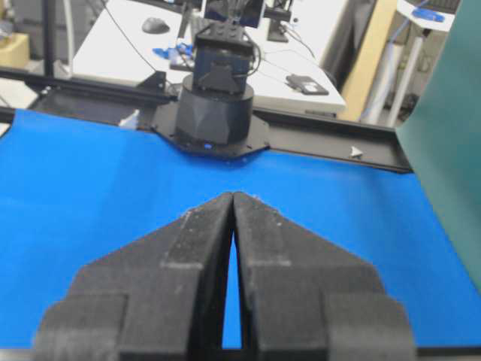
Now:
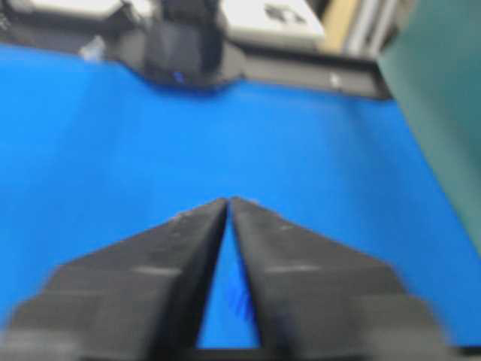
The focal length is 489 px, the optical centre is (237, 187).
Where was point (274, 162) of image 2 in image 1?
hidden
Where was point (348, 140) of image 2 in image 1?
[369, 210]
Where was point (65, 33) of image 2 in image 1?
[103, 103]
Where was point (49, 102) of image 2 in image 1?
[88, 168]
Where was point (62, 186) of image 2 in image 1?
[98, 249]
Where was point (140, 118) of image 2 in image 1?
[172, 185]
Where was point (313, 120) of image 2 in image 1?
[335, 191]
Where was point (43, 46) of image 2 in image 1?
[83, 115]
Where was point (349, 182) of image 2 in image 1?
[371, 252]
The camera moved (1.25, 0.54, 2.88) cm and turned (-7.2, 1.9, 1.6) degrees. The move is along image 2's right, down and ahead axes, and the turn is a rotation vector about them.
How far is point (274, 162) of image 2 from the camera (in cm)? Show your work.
Same point in image 1: hidden, so can't triangulate
Depth by eye ≈ 61.5 cm
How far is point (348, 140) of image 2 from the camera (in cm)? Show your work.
Same point in image 1: (369, 210)
Lens distortion: small
Without the rotation = (369, 210) rotated by (7.2, -1.9, -1.6) degrees = (352, 145)
Shift in y = 145 - 140 = 5 px, too small to triangulate
Depth by eye ≈ 68.8 cm
